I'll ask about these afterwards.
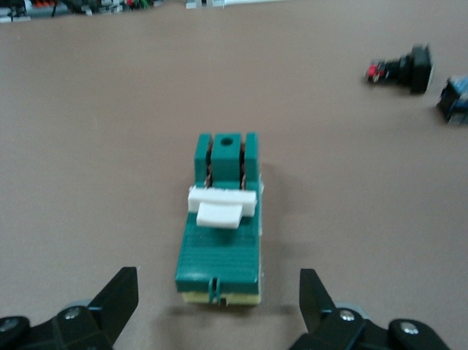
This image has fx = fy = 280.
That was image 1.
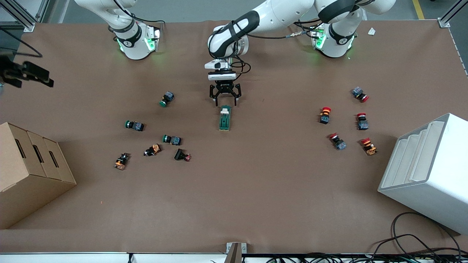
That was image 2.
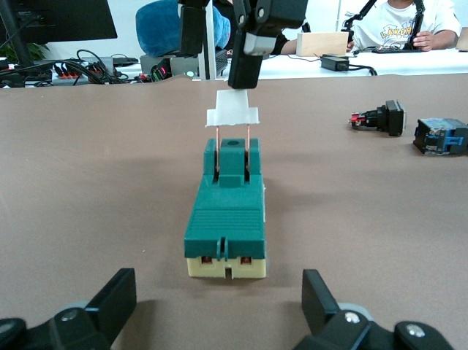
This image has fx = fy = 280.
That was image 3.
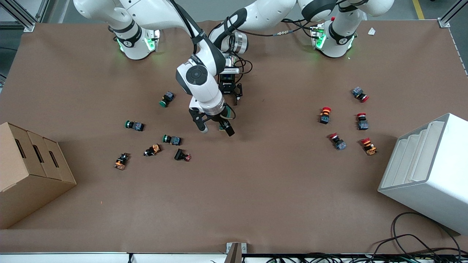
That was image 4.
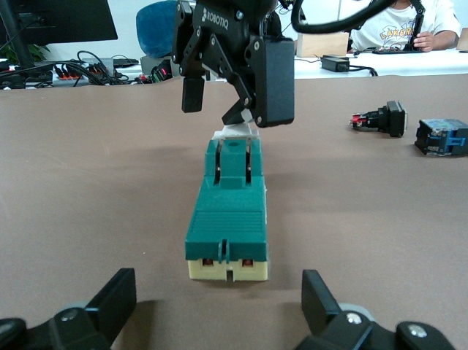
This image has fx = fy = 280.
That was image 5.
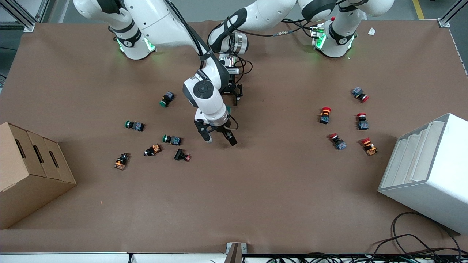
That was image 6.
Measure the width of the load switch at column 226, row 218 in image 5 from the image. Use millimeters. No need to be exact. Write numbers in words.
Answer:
forty-three millimetres
